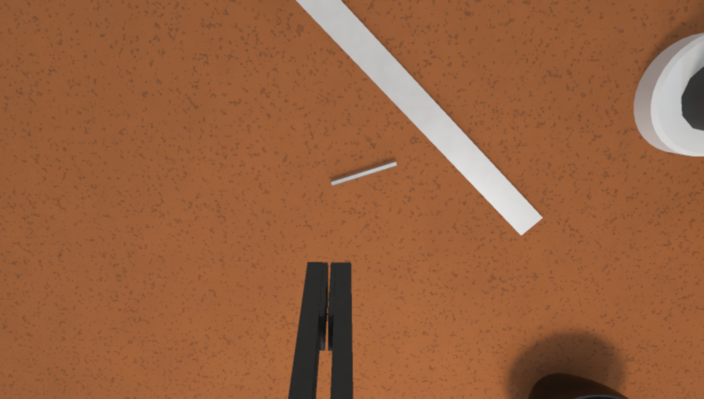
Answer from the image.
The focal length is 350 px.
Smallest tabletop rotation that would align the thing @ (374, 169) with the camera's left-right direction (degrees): 18°
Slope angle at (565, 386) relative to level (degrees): 67°
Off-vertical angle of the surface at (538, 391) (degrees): 31°
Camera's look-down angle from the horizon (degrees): 74°
